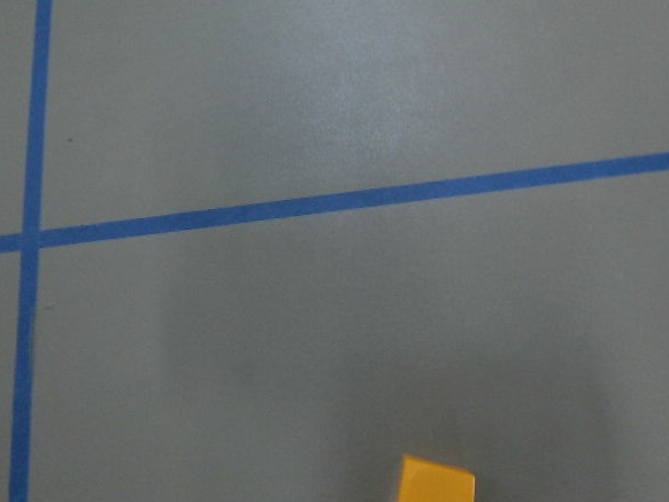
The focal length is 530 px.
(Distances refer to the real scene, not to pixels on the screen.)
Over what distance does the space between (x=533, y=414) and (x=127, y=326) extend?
0.206 metres

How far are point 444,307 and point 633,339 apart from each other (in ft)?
0.304

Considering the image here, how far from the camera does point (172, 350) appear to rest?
271 mm

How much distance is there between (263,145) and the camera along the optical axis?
0.295 metres

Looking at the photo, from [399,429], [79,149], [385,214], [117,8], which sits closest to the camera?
[399,429]

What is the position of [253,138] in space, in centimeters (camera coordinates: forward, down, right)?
(29.7, -6.3, -4.5)

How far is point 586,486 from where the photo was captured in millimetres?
241

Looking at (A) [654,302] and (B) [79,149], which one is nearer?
(A) [654,302]

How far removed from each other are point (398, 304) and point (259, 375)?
7.8cm

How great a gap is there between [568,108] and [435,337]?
0.146m

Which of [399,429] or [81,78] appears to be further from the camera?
[81,78]

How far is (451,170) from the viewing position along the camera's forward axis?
28.4 cm

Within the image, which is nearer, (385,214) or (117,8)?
(385,214)

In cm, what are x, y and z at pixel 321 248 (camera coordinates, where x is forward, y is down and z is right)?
(27.8, -0.1, -0.7)

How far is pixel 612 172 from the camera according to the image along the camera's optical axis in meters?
0.277

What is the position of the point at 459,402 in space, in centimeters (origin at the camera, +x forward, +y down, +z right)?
(25.4, 7.3, 6.0)

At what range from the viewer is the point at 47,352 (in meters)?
0.275

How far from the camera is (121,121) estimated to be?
30.5cm

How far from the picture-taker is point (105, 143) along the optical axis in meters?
0.303

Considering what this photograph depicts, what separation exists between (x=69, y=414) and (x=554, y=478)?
0.772 ft

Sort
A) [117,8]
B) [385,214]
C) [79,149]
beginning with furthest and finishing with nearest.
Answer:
[117,8]
[79,149]
[385,214]

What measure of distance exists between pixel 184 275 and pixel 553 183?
20.0cm

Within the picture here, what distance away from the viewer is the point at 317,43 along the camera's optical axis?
1.013 ft
